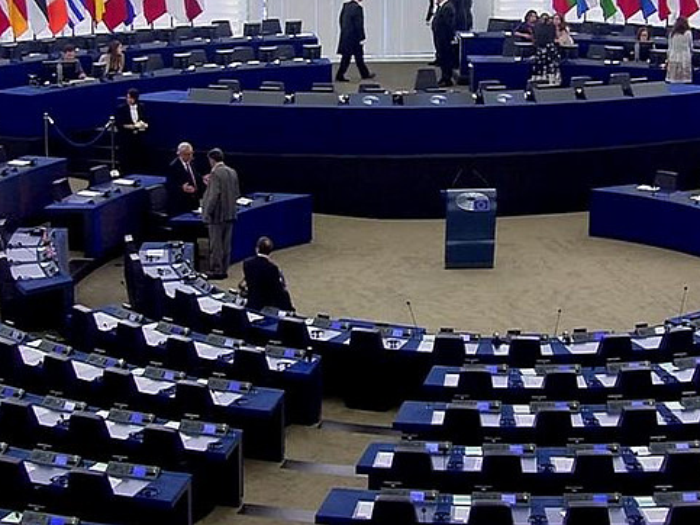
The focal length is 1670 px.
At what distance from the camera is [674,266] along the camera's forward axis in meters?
22.7

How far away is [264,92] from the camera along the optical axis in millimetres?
26048

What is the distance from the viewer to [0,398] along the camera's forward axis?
584 inches

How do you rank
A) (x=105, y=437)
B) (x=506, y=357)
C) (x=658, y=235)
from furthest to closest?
(x=658, y=235) > (x=506, y=357) > (x=105, y=437)

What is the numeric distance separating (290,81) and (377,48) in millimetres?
6197

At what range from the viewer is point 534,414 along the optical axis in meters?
14.6

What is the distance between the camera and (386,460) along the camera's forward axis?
1353cm

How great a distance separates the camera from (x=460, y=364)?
659 inches

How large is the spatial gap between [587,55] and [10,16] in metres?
10.7

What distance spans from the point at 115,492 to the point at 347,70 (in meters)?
22.5

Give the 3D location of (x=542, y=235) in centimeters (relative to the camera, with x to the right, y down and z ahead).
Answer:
(283, -39, 2457)

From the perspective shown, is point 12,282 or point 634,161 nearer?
point 12,282

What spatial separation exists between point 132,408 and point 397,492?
139 inches

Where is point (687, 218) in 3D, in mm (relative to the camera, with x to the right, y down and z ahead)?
(4681, -613, 23212)

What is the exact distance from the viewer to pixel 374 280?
22051 millimetres

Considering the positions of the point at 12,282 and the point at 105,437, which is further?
the point at 12,282

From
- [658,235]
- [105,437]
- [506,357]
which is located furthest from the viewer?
[658,235]

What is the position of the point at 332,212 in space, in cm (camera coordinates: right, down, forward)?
(-27, -77, 2569)

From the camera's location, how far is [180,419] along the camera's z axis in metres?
15.0

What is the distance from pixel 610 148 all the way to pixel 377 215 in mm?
3798

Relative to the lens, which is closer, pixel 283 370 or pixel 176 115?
pixel 283 370

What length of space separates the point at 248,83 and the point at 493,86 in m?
4.76

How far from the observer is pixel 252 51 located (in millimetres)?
31550
